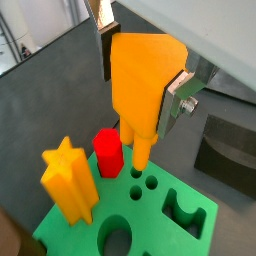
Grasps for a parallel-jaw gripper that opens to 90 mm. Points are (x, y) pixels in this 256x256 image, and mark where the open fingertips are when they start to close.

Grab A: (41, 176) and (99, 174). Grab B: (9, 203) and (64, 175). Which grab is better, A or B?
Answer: A

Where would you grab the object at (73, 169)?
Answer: [[41, 197], [92, 156]]

